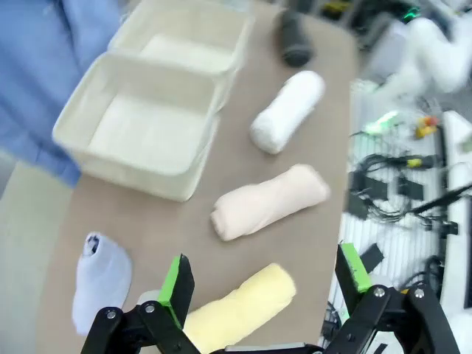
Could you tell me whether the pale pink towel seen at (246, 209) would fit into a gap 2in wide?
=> No
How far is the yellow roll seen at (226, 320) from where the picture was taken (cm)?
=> 41.4cm, roughly.
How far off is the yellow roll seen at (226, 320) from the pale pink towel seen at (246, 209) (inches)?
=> It comes to 7.9in.
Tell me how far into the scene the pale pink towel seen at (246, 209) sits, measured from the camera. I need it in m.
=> I'd estimate 0.478m.
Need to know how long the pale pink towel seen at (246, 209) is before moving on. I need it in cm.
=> I'd put the pale pink towel seen at (246, 209) at 23.4cm.
